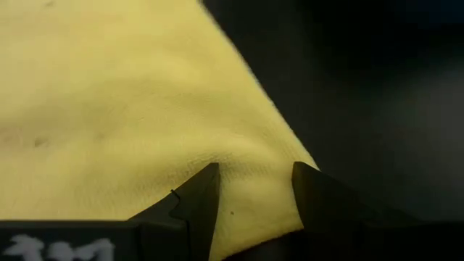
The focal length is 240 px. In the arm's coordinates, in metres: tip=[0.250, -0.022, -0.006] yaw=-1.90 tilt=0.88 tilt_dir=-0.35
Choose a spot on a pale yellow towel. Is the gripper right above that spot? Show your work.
Pale yellow towel: pixel (135, 104)
Going straight down, the gripper lands at: (255, 172)
Offset right in the image: about -0.064 m
Offset up in the image: about 0.039 m
Image right, in the arm's axes = (cos(yaw), sin(yaw)) = (cos(-1.90), sin(-1.90)) = (-0.323, -0.946)
Image up, in the arm's axes = (-sin(yaw), cos(yaw)) = (0.946, -0.323)
Move = offset right * image right + offset up * image up = -0.064 * (-0.323, -0.946) + 0.039 * (0.946, -0.323) = (0.058, 0.048) m
New position = tip + move = (0.250, -0.022) + (0.058, 0.048) = (0.308, 0.026) m
Length of the move = sqrt(0.058^2 + 0.048^2) = 0.075 m
Lined up (within 0.02 m)? 0.075 >= 0.02, so no
